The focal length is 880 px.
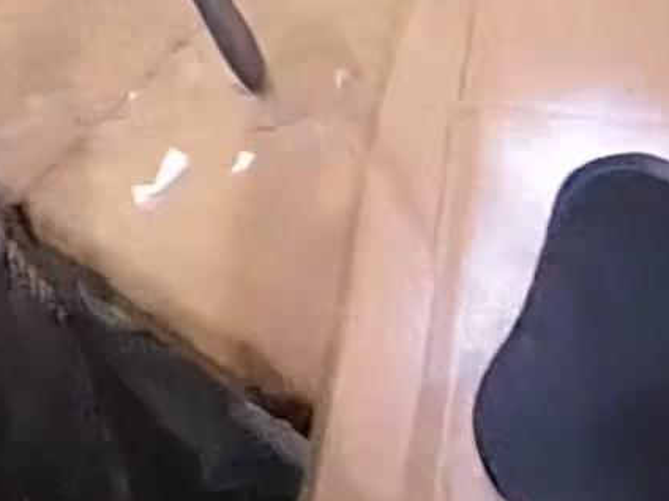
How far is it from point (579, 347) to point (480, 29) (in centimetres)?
37.1

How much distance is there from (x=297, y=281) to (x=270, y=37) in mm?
312

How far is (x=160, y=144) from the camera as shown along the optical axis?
95.8 centimetres

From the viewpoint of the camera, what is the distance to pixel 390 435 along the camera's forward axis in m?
0.732

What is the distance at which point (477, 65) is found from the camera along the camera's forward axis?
91.1 centimetres

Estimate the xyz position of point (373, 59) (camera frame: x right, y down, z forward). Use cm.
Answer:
(4.3, -20.5, 96.2)

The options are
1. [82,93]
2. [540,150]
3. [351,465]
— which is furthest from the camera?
[82,93]

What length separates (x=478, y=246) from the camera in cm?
81.8

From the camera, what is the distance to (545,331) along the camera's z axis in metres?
0.769

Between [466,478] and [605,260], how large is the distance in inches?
9.35

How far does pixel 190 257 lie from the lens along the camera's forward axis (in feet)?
2.919

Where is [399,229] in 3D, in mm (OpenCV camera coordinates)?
(61, -20, 822)

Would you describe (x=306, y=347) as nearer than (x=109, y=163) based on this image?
Yes

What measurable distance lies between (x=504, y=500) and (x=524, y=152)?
36.5 cm

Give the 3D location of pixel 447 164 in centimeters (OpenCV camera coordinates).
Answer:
(11.0, -8.4, 85.7)

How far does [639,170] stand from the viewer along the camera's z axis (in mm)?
785

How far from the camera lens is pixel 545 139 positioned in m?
0.900

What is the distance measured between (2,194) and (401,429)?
492 mm

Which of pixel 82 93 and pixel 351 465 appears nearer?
pixel 351 465

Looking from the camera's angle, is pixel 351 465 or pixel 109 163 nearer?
pixel 351 465

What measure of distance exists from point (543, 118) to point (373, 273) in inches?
10.46

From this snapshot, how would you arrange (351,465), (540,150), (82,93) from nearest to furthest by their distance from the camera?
(351,465)
(540,150)
(82,93)

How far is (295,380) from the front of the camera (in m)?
0.788
